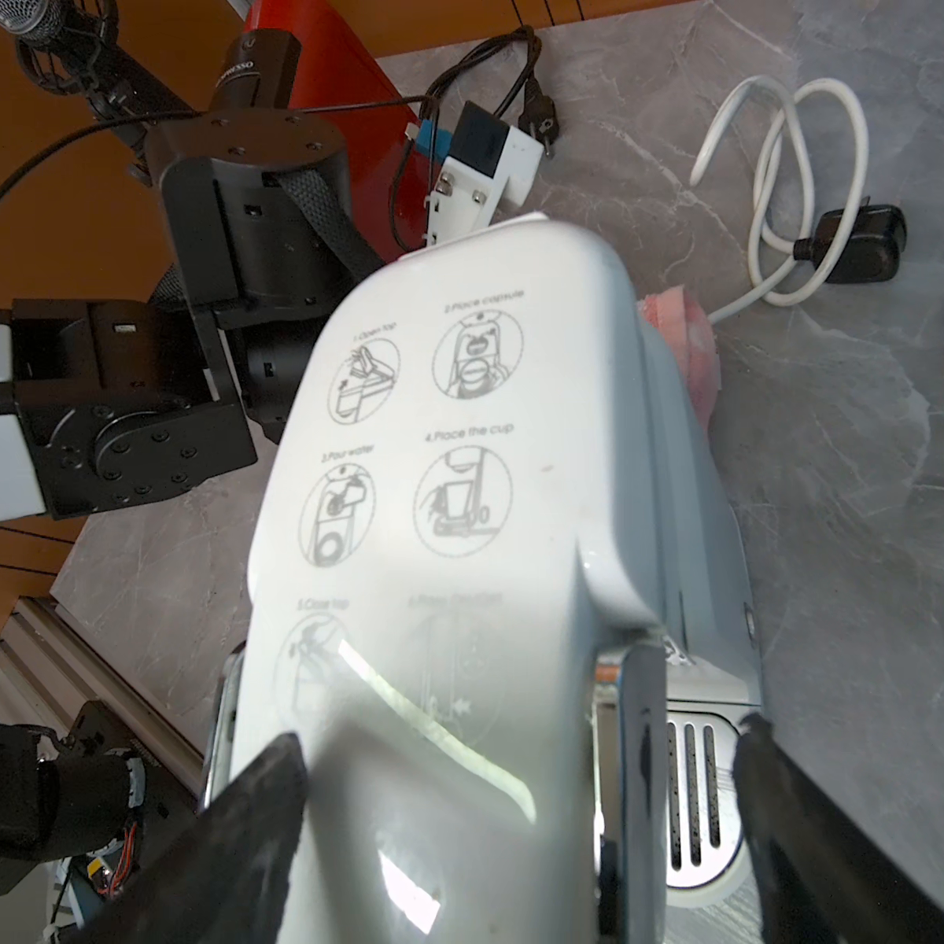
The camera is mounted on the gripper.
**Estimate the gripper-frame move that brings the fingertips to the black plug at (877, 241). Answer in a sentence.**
The gripper-frame move from the fingertips to the black plug at (877, 241) is 20.2 centimetres to the right, 5.8 centimetres up and 26.5 centimetres forward.

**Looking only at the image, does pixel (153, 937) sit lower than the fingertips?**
Yes.

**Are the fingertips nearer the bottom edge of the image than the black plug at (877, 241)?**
Yes.

